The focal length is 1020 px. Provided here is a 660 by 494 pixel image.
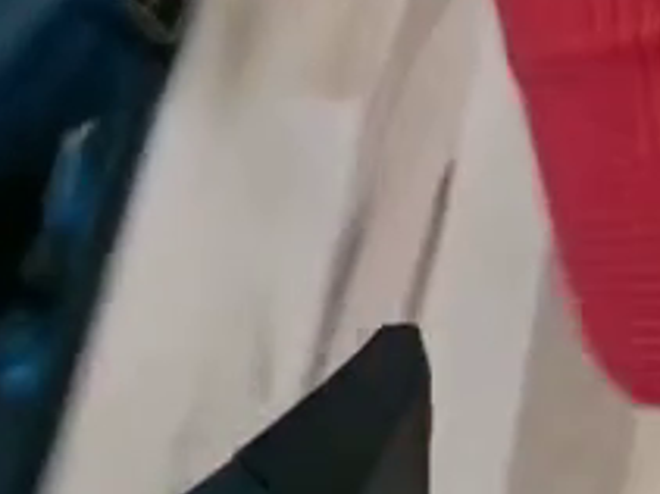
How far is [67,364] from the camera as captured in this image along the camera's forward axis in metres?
0.45

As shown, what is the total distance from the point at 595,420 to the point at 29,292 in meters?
0.36

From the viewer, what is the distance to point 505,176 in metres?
0.40

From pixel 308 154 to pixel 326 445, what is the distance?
367 millimetres

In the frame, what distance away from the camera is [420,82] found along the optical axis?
1.409 feet

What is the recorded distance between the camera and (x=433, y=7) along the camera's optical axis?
437 mm

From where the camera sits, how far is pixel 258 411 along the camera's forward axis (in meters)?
0.41

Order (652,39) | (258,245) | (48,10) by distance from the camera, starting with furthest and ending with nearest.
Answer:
(48,10) > (258,245) > (652,39)

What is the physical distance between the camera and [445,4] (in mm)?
435

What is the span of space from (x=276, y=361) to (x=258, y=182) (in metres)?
0.08

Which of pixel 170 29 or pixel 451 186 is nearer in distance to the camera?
pixel 451 186

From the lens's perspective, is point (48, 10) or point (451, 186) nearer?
point (451, 186)

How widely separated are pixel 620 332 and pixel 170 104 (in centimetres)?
34.3

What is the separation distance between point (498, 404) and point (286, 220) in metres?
0.12

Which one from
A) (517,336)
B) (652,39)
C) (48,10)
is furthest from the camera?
(48,10)

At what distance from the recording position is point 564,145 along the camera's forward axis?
0.15 metres

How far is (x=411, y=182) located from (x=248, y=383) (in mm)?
105

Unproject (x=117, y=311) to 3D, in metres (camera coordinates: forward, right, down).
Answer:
(0.449, -0.088, 0.027)

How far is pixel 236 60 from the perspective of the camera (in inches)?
18.28

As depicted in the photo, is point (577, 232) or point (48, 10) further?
point (48, 10)

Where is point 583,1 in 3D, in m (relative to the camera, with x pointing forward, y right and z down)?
(0.143, 0.037, -0.036)

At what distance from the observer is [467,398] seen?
385 millimetres

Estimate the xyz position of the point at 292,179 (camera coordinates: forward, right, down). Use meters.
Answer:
(0.438, -0.014, -0.029)
